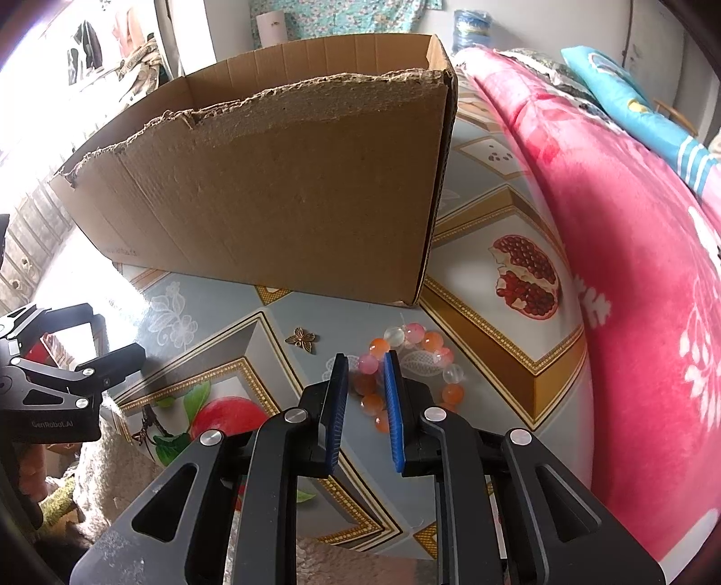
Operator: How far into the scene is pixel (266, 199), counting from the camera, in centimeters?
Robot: 9.2 cm
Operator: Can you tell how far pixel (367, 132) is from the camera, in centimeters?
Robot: 6.5 cm
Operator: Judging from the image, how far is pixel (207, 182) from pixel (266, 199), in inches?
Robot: 1.0 in
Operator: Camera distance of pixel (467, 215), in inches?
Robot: 7.0 in
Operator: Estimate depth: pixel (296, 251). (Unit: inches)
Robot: 4.6 in
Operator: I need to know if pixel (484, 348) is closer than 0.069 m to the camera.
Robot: Nope
